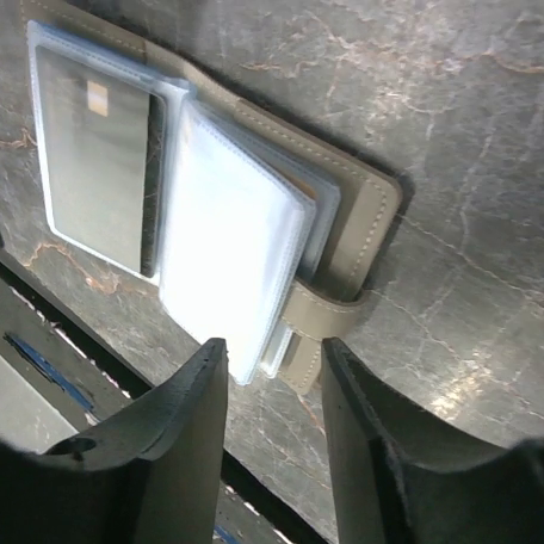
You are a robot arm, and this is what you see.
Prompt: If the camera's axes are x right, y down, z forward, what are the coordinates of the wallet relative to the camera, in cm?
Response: (1.4, -2.5, 15.3)

